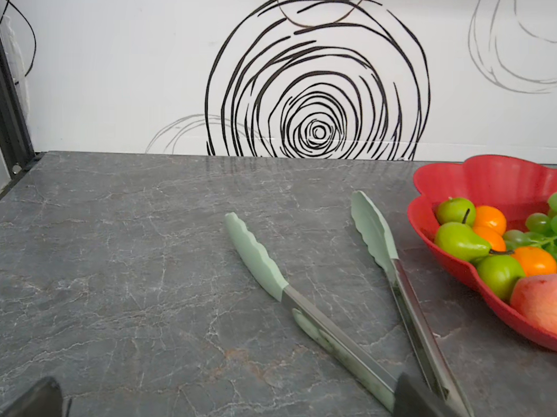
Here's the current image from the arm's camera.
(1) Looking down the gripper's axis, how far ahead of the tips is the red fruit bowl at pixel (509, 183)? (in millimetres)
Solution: Roughly 270 millimetres.
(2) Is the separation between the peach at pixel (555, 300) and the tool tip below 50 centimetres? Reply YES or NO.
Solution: YES
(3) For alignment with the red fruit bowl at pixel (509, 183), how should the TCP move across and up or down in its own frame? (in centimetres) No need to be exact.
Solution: Shift 30 centimetres right and 7 centimetres down.
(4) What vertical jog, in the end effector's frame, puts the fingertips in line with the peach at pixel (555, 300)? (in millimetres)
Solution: You'd move 63 millimetres down.
